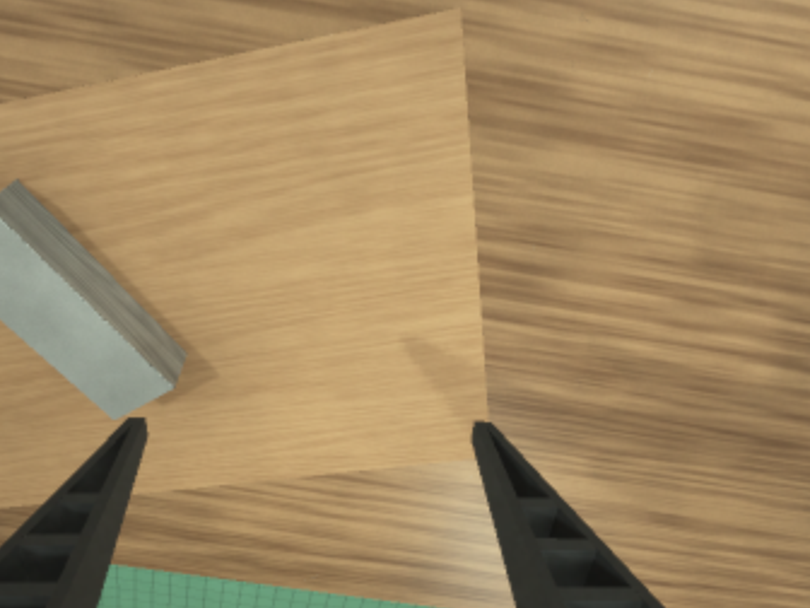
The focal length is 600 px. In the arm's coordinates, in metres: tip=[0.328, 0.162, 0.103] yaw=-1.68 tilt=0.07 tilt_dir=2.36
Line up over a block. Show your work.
Block: pixel (61, 302)
Spot straight below the gripper: (326, 213)
Error right in the picture ≈ -0.096 m
Error up in the picture ≈ -0.029 m
Picture right, in the arm's axes = (cos(yaw), sin(yaw)) = (cos(-1.68), sin(-1.68)) = (-0.109, -0.994)
Picture up, in the arm's axes = (-sin(yaw), cos(yaw)) = (0.994, -0.109)
Move = error right × picture right + error up × picture up = -0.096 × (-0.109, -0.994) + (-0.029) × (0.994, -0.109) = (-0.018, 0.099) m
Goal = tip + move = (0.328, 0.162) + (-0.018, 0.099) = (0.310, 0.261) m
Length of the move = √((-0.018)² + 0.099²) = 0.101 m
Lined up to begin with (within 0.02 m)? 0.101 ≥ 0.02, so no
